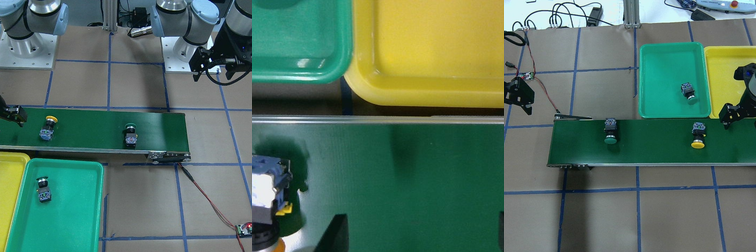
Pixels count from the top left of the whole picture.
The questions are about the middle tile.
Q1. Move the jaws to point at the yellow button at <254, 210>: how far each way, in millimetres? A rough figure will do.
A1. Left 113 millimeters and up 1 millimeter

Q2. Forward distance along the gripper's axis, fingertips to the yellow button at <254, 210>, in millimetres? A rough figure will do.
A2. ~9 millimeters

